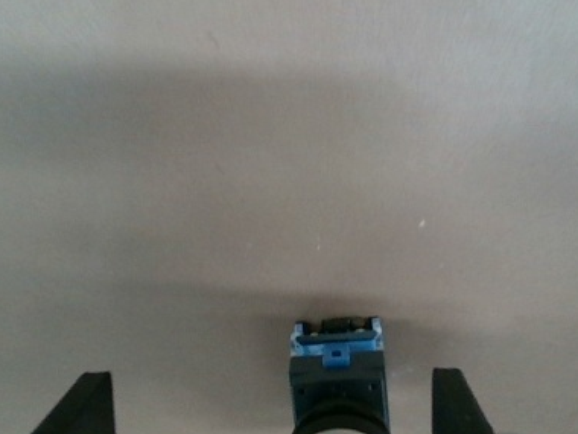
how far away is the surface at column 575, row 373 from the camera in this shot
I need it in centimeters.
20.6 centimeters.

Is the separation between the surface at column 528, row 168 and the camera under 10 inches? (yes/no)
Yes.

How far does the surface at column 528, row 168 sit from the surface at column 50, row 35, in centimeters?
15.9 centimeters.

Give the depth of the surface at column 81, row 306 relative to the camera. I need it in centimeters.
21.2 centimeters.

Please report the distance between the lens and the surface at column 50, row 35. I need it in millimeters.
186 millimeters.

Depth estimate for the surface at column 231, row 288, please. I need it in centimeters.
20.6 centimeters.

